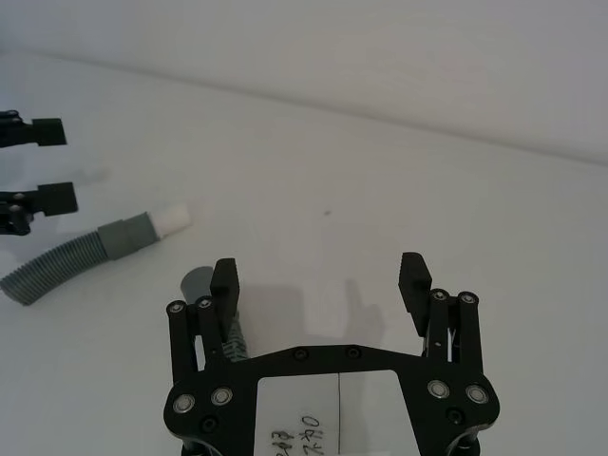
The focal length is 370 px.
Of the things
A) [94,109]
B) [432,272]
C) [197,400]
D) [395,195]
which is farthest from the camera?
[94,109]

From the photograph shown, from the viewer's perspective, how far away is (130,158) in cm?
36.1

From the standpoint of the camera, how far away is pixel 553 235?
0.304 metres

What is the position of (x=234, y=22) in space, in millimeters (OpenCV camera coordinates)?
(-72, -206, 371)

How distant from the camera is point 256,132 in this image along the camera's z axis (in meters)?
0.395

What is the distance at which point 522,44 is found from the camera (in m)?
0.306

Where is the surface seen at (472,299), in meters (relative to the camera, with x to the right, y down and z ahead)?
(0.065, 0.028, 0.146)

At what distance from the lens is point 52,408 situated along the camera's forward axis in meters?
0.209

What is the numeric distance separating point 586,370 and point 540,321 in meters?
0.037

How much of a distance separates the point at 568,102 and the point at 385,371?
1.106ft

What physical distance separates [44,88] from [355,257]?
17.17 inches

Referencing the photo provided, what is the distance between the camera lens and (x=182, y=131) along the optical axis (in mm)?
394

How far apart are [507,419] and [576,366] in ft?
0.204

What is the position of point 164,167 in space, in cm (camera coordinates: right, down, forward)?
(-13.3, -5.7, 35.2)

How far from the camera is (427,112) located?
0.374 m

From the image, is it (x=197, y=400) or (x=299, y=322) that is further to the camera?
(x=299, y=322)

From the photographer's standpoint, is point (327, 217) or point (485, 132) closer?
point (327, 217)

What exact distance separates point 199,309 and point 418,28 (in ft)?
1.001

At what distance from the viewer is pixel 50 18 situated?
0.449 m

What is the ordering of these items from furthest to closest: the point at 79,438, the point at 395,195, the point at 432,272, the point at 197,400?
the point at 395,195 → the point at 432,272 → the point at 79,438 → the point at 197,400

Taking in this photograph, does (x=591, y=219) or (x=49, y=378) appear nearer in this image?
(x=49, y=378)

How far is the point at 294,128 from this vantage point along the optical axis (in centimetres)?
40.1

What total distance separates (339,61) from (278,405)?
0.342 m
